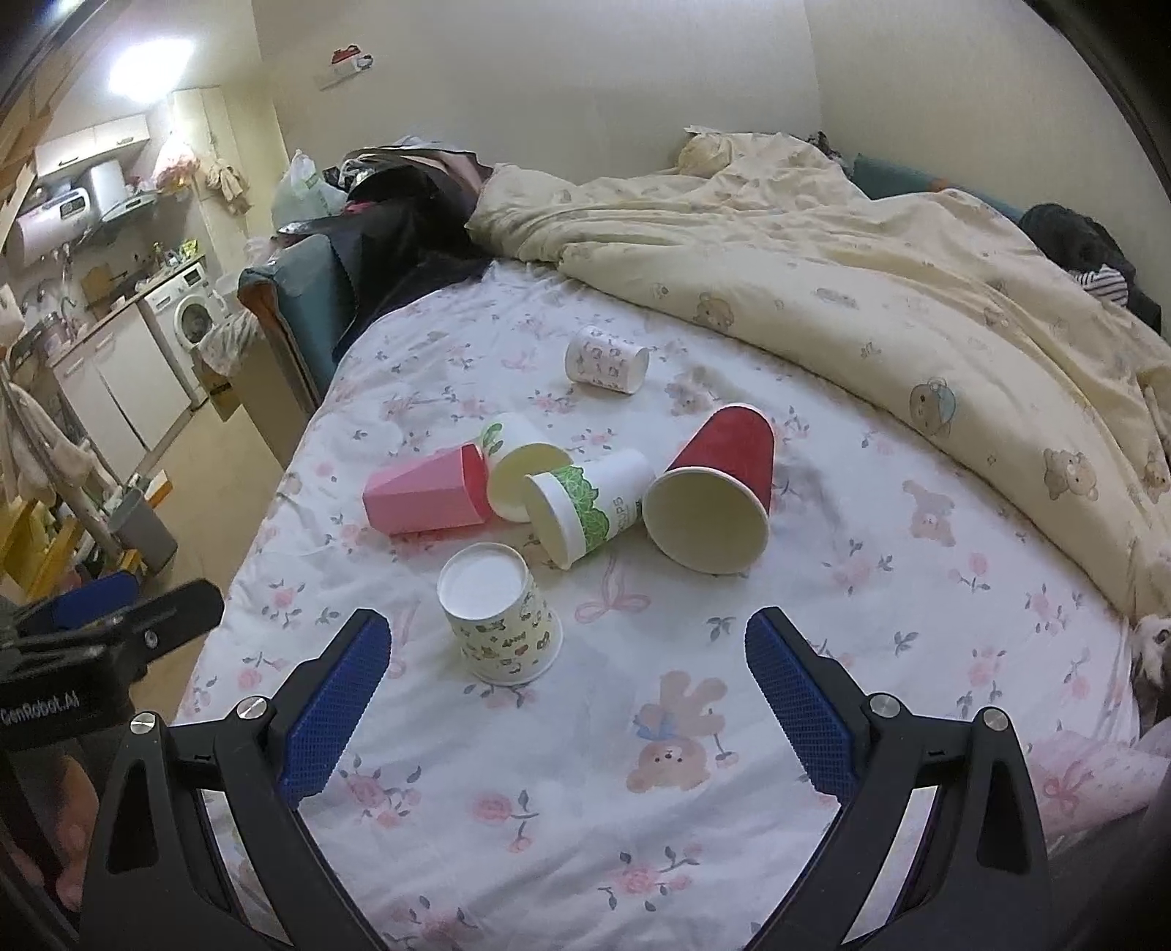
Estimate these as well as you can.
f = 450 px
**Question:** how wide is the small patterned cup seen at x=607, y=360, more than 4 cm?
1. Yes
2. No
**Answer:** 1.

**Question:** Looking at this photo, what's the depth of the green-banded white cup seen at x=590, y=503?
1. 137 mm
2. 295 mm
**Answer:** 2.

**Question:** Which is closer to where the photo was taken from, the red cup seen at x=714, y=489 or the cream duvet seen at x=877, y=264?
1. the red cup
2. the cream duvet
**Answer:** 1.

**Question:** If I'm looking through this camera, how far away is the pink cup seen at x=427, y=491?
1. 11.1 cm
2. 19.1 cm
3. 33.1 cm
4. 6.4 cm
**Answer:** 3.

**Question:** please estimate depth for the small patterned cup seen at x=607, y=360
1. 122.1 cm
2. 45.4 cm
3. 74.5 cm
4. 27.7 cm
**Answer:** 2.

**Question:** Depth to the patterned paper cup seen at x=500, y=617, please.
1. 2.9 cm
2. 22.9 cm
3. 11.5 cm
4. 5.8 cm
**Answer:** 2.

